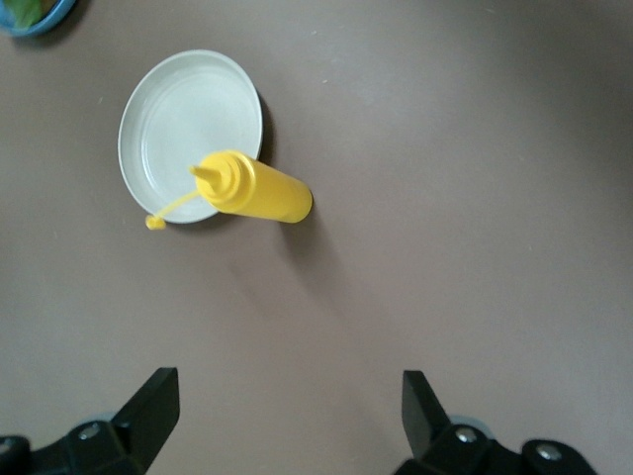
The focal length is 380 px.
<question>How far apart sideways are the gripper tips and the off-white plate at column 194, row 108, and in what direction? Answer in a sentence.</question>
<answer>With respect to the gripper tips, the lateral displacement of the off-white plate is 13.3 centimetres to the left.</answer>
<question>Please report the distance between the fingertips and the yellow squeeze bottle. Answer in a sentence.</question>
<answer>The distance from the fingertips to the yellow squeeze bottle is 15.4 centimetres.</answer>
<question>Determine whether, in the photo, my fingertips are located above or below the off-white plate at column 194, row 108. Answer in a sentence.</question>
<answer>The fingertips appear below the off-white plate at column 194, row 108 in the photo.</answer>
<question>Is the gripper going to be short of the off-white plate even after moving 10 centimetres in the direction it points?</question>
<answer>yes</answer>
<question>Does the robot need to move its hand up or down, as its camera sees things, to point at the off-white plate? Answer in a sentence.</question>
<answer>To line up on the off-white plate, the camera view shows the gripper should go up.</answer>
